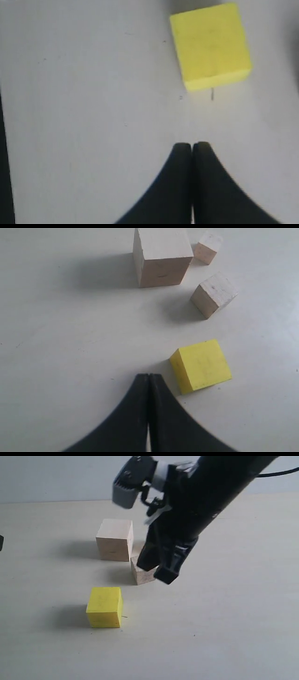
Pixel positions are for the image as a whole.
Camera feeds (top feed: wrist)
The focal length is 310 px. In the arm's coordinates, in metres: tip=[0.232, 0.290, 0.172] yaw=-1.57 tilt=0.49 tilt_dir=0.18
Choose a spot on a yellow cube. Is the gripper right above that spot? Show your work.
Yellow cube: at (211, 46)
Going straight down, the gripper lands at: (204, 138)
Gap right in the image ~ 0.007 m
Gap up in the image ~ 0.080 m
Image right, in the arm's axes = (cos(yaw), sin(yaw)) = (cos(-1.57), sin(-1.57)) = (0.001, -1.000)
Image up, in the arm's axes = (-sin(yaw), cos(yaw)) = (1.000, 0.001)
Move = gap right * image right + gap up * image up = 0.007 * (0.001, -1.000) + 0.080 * (1.000, 0.001) = (0.080, -0.007) m
Goal = tip + move = (0.232, 0.290) + (0.080, -0.007) = (0.312, 0.283) m
Distance to move = sqrt(0.080**2 + (-0.007)**2) = 0.080 m
Lined up (within 0.02 m)? 0.080 >= 0.02, so no
